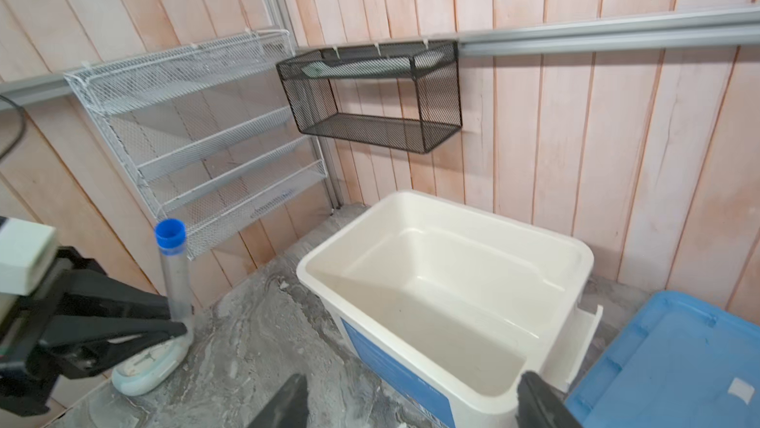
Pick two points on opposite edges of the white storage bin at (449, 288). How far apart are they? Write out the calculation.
Physical size ≈ 35.1 cm
Edge pixels: (367, 211), (568, 385)
Size in pixels = √((568 − 367)² + (385 − 211)²) = 266 px
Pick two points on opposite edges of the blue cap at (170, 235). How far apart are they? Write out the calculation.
Physical size ≈ 2.1 cm
Edge pixels: (167, 219), (174, 253)
Size in pixels = √((174 − 167)² + (253 − 219)²) = 35 px
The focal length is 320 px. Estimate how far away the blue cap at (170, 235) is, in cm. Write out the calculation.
Distance from the camera = focal length × physical size ÷ size in pixels = 320 × 2.1 ÷ 35 = 19.2 cm
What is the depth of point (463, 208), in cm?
49.1
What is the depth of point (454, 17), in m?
0.524
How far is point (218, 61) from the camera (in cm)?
57.1
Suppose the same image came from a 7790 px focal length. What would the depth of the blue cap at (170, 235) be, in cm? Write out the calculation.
Distance from the camera = focal length × physical size ÷ size in pixels = 7790 × 2.1 ÷ 35 = 467.4 cm
